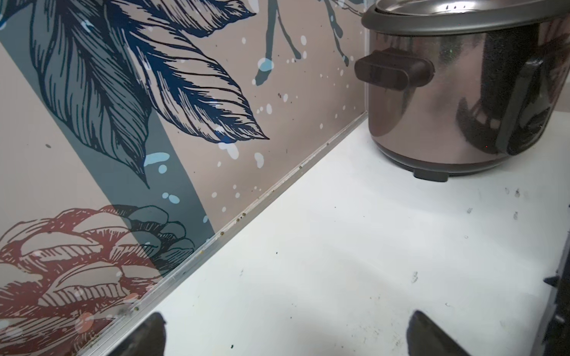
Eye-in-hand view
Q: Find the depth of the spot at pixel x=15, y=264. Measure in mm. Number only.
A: 232
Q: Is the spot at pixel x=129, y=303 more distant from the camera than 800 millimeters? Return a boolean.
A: false
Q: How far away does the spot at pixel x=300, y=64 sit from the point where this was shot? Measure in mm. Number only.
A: 422
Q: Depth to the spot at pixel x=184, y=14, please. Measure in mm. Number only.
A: 278
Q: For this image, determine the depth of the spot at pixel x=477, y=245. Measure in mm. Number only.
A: 250
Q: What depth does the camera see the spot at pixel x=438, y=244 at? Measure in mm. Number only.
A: 258
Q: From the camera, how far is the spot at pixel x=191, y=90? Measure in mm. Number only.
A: 305
